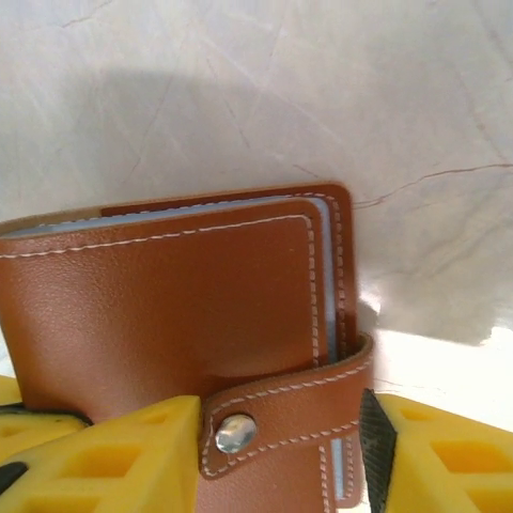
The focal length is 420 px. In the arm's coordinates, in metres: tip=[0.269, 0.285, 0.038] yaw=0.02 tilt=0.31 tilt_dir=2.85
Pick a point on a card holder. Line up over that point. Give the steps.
Card holder: at (156, 310)
Spot straight below the gripper: (290, 402)
Gap right in the image ≈ -0.027 m
Gap up in the image ≈ 0.025 m
Image right, in the arm's axes = (cos(yaw), sin(yaw)) = (cos(0.02), sin(0.02)) = (1.000, 0.020)
Image up, in the arm's axes = (-sin(yaw), cos(yaw)) = (-0.020, 1.000)
Move = gap right × image right + gap up × image up = -0.027 × (1.000, 0.020) + 0.025 × (-0.020, 1.000) = (-0.028, 0.024) m
Target = tip + move = (0.269, 0.285) + (-0.028, 0.024) = (0.241, 0.309) m
Length of the move = √((-0.028)² + 0.024²) = 0.037 m
Lined up already (within 0.02 m)? 0.037 ≥ 0.02, so no
